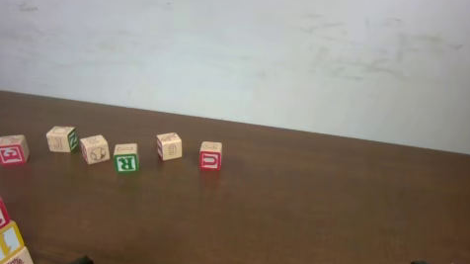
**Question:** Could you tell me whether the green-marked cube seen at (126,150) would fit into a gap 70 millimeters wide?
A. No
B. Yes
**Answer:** B.

